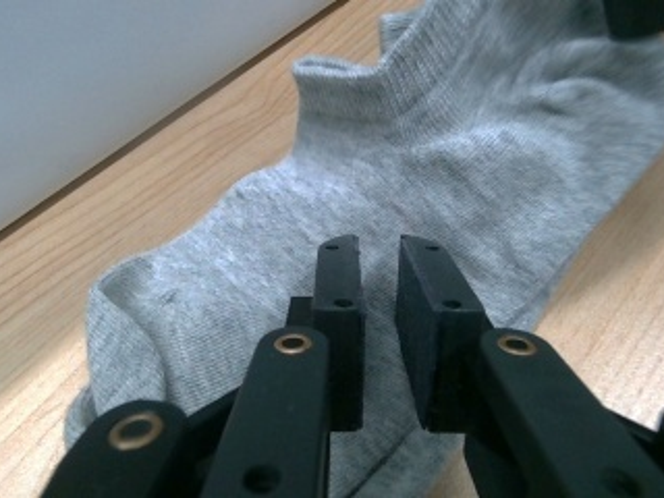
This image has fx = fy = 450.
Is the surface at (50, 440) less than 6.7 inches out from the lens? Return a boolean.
True
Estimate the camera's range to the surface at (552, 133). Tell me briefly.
About 4.8 inches from the camera.
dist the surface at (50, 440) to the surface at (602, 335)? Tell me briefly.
It comes to 5.2 inches.
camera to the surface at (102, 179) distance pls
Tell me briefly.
Somewhere near 5.7 inches.
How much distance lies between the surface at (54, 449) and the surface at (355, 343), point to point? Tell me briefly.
They're about 3.1 inches apart.
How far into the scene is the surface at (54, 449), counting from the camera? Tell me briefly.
Roughly 4.0 inches.
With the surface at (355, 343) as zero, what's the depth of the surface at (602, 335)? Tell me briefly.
by 1.4 inches
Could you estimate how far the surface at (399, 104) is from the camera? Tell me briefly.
Looks like 4.7 inches.
